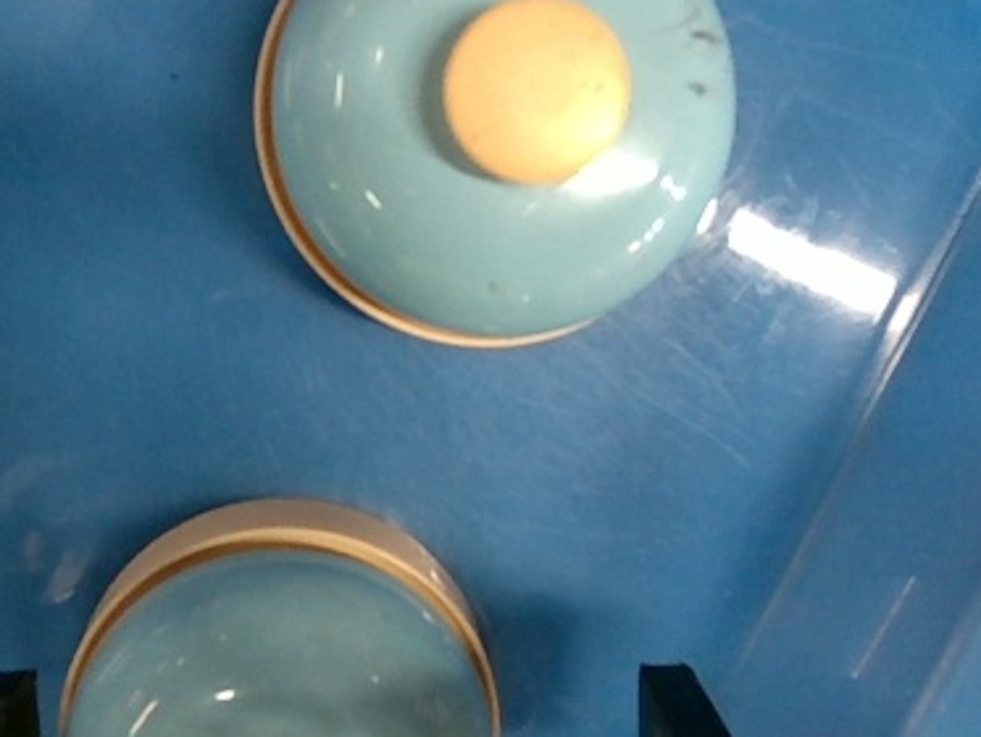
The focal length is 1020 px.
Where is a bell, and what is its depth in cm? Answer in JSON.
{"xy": [274, 717], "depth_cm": 12.0}
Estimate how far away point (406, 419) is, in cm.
15.5
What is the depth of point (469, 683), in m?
0.136
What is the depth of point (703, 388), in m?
0.158
